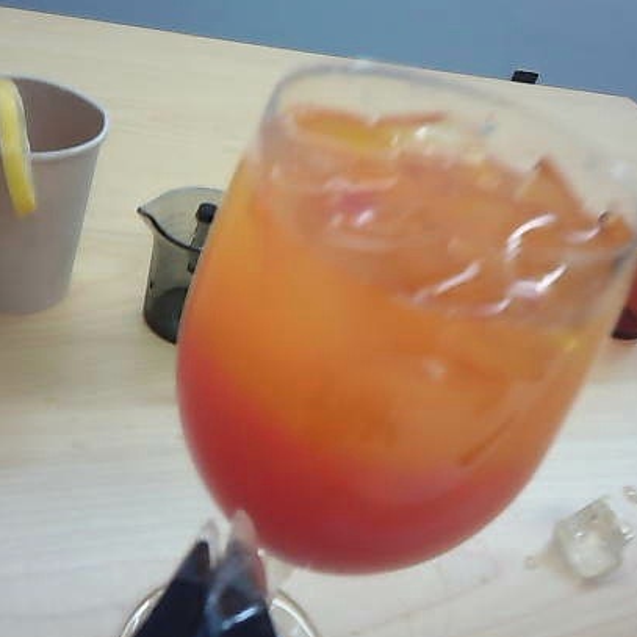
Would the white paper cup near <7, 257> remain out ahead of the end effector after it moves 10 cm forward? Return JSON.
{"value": true}

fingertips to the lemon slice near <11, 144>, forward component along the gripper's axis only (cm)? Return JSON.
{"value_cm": 17.9}

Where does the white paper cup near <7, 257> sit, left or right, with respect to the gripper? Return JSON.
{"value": "left"}

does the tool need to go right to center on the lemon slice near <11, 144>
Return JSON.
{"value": false}

